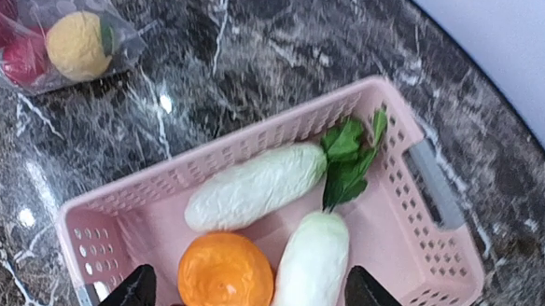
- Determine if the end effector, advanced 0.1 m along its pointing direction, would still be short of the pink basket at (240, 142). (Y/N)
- Y
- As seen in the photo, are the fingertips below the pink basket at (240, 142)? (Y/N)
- Y
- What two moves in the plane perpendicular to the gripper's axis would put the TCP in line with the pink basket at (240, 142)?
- left by 0.008 m, down by 0.030 m
